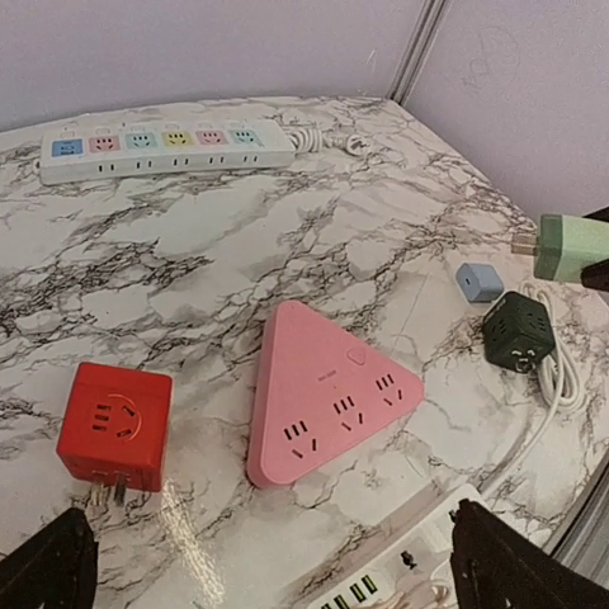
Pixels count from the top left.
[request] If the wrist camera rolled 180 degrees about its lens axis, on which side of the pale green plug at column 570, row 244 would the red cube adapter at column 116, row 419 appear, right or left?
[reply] right
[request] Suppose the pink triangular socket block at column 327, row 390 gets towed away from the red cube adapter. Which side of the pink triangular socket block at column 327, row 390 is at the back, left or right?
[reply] left
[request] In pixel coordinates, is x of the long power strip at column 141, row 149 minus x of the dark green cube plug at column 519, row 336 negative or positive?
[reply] negative
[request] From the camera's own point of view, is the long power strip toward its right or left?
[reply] left
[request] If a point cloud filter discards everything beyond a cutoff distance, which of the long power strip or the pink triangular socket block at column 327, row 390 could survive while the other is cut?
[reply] the pink triangular socket block
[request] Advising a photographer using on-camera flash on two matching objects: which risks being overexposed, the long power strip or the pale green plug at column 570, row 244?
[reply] the pale green plug
